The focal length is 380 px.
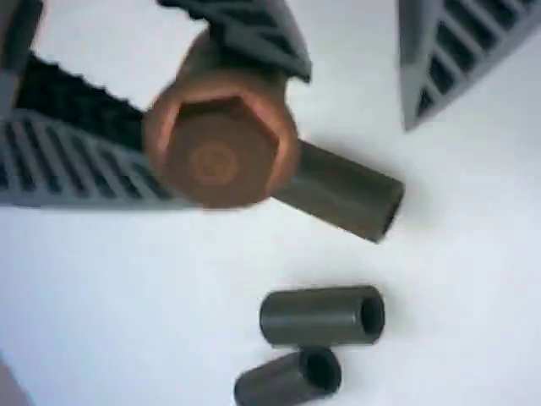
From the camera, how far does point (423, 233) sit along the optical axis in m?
0.233

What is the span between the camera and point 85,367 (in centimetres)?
15.8

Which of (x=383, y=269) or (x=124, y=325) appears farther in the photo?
(x=383, y=269)

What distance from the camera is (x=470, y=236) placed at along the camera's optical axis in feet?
0.755

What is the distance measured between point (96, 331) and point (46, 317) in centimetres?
2.1

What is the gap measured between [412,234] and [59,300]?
0.191 meters

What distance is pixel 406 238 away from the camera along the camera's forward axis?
23.3 cm

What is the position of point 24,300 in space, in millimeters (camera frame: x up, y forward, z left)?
(-42, 157, 97)

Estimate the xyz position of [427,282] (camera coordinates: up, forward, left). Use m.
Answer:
(-0.051, 0.230, -0.099)

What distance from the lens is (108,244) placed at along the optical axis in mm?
181

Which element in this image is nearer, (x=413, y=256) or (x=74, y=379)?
(x=74, y=379)

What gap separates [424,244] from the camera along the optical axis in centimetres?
23.2

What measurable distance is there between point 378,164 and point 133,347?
6.63 inches

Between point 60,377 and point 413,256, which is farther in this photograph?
point 413,256

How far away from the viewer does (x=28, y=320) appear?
0.510 ft

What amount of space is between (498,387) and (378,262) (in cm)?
9.9

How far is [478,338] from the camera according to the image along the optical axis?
0.226m
